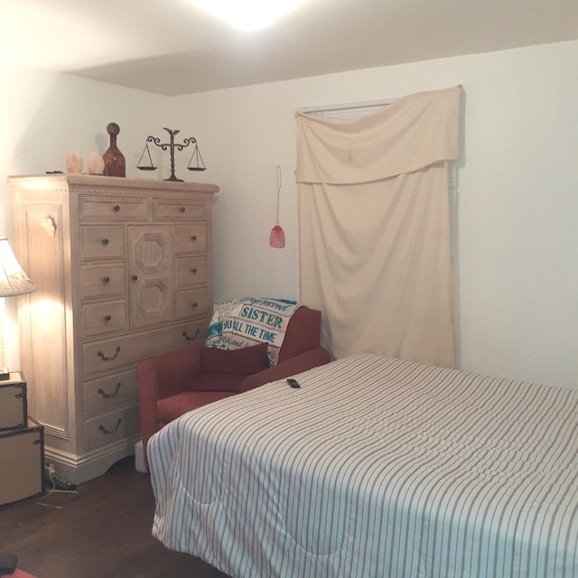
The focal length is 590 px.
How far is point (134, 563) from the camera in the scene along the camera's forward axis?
2.57 metres

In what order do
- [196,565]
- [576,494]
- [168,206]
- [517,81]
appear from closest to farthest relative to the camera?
[576,494] → [196,565] → [517,81] → [168,206]

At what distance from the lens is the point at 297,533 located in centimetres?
199

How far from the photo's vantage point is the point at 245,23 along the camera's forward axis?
2.63 meters

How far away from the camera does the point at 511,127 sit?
313 centimetres

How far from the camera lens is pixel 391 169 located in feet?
11.2

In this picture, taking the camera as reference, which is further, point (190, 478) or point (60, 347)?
point (60, 347)

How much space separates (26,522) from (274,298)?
1.98m

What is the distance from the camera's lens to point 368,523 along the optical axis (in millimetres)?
1833

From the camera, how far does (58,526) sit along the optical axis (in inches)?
113

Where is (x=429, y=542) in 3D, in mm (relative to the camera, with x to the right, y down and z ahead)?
(404, 729, 1706)

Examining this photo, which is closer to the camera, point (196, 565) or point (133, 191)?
point (196, 565)

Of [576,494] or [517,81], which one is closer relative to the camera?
[576,494]

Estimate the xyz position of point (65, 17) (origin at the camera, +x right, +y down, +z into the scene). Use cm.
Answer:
(-99, -120, 261)

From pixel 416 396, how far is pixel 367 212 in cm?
130

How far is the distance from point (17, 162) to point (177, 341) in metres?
1.44

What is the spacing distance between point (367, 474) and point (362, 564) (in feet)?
0.87

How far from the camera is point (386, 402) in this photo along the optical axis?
2.61m

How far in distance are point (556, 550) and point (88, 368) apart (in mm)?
2557

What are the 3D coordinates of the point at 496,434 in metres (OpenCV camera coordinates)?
(0.79, 0.56, 2.26)

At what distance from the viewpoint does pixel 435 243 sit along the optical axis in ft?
11.0

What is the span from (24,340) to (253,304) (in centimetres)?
138

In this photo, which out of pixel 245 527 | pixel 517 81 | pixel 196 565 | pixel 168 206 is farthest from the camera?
pixel 168 206
